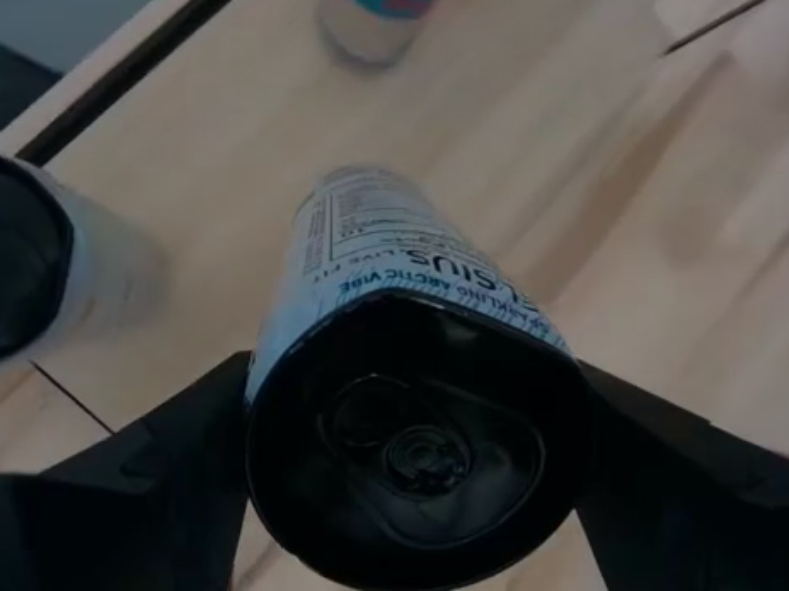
[request] Measure how far the pale can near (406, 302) sits above or below the gripper's centerline in the wrist view. Use a full sentence.
[reply] Seen from the wrist camera, the pale can sits off the gripper axis vertically, at 2.7cm up.
